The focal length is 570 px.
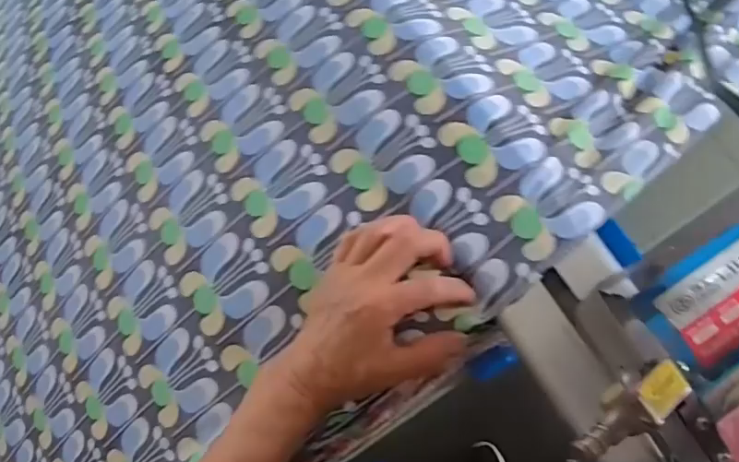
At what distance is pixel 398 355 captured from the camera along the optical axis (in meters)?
0.35

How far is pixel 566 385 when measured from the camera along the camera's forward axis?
1.155ft

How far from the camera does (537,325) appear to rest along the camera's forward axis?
1.191 feet

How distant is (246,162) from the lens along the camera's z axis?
0.46 meters

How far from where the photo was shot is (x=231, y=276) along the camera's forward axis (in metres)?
0.44

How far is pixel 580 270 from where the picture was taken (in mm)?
361

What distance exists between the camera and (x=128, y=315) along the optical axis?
46.1cm

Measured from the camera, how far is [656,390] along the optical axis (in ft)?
0.74

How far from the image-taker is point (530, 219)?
1.244 feet
